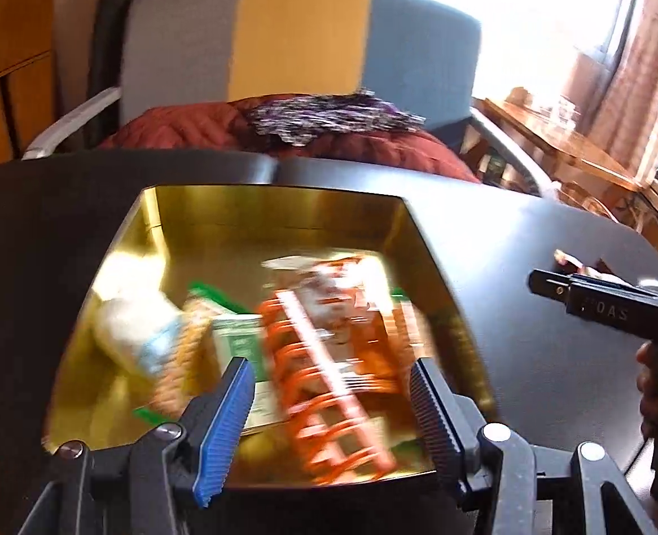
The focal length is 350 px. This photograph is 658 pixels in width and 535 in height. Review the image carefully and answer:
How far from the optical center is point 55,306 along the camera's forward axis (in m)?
0.260

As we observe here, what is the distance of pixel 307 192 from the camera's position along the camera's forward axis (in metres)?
0.344

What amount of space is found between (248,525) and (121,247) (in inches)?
9.23

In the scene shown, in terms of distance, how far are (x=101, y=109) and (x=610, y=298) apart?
113.9 cm

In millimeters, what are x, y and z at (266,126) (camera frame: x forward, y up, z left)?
(757, 330, 147)

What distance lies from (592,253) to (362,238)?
1.381 ft

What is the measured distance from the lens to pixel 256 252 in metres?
0.339

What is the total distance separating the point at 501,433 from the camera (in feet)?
0.237

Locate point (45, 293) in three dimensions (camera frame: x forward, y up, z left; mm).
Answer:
(268, -25, 291)

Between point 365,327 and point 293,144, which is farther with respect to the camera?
point 293,144

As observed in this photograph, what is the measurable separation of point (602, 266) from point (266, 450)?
0.537 meters

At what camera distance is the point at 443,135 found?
998mm

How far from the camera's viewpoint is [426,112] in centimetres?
95.9

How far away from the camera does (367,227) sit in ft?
1.231

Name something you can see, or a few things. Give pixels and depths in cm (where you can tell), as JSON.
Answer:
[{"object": "wooden side table", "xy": [565, 149], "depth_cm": 84.9}, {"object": "gold tin", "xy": [277, 211], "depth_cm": 35.4}, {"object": "orange rack", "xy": [333, 386], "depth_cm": 17.9}, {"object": "black table", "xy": [0, 245]}]

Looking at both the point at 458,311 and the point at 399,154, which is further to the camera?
the point at 399,154

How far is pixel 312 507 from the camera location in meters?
0.183

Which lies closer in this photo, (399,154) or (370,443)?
(370,443)
